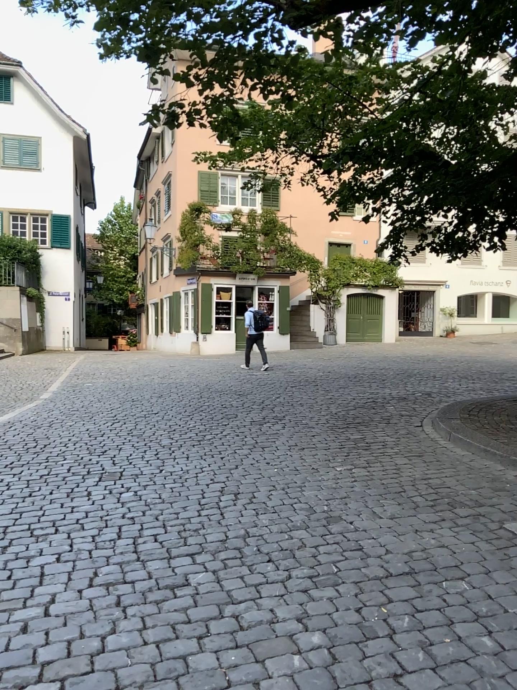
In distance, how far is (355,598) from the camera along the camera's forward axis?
281 centimetres

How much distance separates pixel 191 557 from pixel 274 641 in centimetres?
96

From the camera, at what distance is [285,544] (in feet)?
11.4

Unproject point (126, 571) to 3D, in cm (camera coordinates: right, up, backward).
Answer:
(-73, -125, -313)

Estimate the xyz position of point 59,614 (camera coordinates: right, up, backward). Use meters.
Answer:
(-0.95, -1.28, -2.70)

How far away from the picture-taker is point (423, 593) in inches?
113

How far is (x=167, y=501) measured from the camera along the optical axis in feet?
13.9

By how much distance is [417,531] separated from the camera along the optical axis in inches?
143

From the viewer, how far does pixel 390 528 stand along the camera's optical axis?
3695 mm

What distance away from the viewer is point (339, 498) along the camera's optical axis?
13.9ft

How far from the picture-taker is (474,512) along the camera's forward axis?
156 inches

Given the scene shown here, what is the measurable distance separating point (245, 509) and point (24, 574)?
1.52 m

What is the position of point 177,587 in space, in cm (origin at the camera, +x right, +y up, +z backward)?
(-42, -126, -295)

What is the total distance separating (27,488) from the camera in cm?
453
